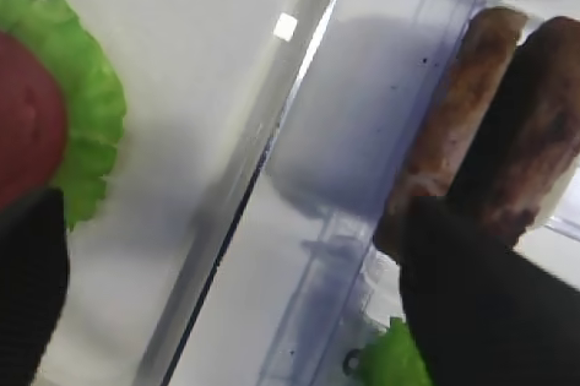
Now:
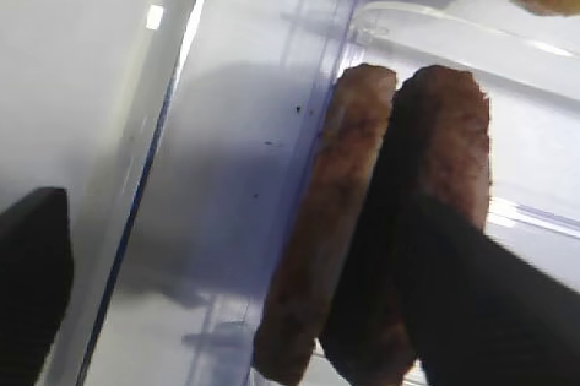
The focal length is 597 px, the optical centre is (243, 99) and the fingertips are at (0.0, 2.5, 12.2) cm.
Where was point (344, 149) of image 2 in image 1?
[479, 60]
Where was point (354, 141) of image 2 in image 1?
[489, 55]
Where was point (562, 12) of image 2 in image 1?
out of view
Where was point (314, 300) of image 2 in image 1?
[443, 173]
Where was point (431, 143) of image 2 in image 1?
[552, 69]
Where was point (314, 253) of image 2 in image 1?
[446, 136]
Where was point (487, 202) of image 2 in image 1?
out of view
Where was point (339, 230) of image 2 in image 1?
[468, 121]
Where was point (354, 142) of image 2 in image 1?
[488, 55]
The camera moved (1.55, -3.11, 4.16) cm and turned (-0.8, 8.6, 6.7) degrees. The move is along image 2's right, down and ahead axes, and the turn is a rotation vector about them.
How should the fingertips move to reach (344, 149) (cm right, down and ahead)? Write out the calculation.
Match in image 1: (479, 60)
Lens distortion: small
Without the rotation = (479, 60) rotated by (0.8, -8.6, -6.7) degrees = (375, 33)
Shift in y = 33 − 149 = -116 px
Pixels from centre = 33 − 99 = -66 px
Depth = (focal length × move down − pixels from centre × move ahead) ÷ shift = (597 × (-3.11) − (-66) × 4.16) ÷ (-116) = (-1856.67 − (-274.56)) ÷ (-116) = -1582.11 ÷ (-116) = 13.6 cm
Right of the camera = (x − centre x) × depth ÷ focal length = (344 − 243) × 13.6 ÷ 597 = 2.3 cm
Down from the camera = (y − centre y) × depth ÷ focal length = (149 − 99) × 13.6 ÷ 597 = 1.1 cm
From the fingertips = (right, down, depth) − fingertips = (2.3, 1.1, 13.6) − (0.0, 2.5, 12.2) = (2.3, -1.4, 1.4) cm
Would closing now pinch that exact spot? no
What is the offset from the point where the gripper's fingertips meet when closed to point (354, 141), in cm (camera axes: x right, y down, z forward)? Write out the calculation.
Match in image 1: (489, 55)
Lens distortion: small
Without the rotation = (489, 55) rotated by (0.8, -8.6, -6.7) degrees = (383, 27)
Shift in y = 27 − 141 = -114 px
Pixels from centre = 27 − 99 = -72 px
Depth = (focal length × move down − pixels from centre × move ahead) ÷ shift = (597 × (-3.11) − (-72) × 4.16) ÷ (-114) = (-1856.67 − (-299.52)) ÷ (-114) = -1557.15 ÷ (-114) = 13.7 cm
Right of the camera = (x − centre x) × depth ÷ focal length = (354 − 243) × 13.7 ÷ 597 = 2.5 cm
Down from the camera = (y − centre y) × depth ÷ focal length = (141 − 99) × 13.7 ÷ 597 = 1.0 cm
From the fingertips = (right, down, depth) − fingertips = (2.5, 1.0, 13.7) − (0.0, 2.5, 12.2) = (2.5, -1.5, 1.5) cm
Would closing now pinch that exact spot? no
